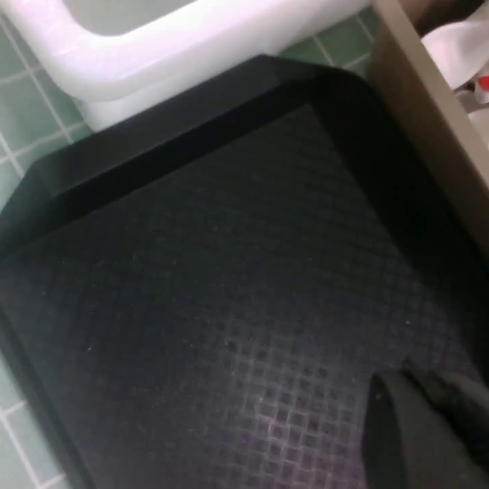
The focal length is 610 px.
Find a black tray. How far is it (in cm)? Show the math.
Location: (217, 272)
Edge pixels: (47, 439), (465, 230)
Span in the image = √((465 − 47)² + (439 − 230)²) = 467 px
Real span ≈ 30.6 cm
Depth = focal length × real span ÷ span in the image = 610 × 30.6 ÷ 467 = 40.0 cm
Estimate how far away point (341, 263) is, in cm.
42.2
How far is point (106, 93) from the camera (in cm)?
27.8
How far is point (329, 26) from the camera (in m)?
0.46
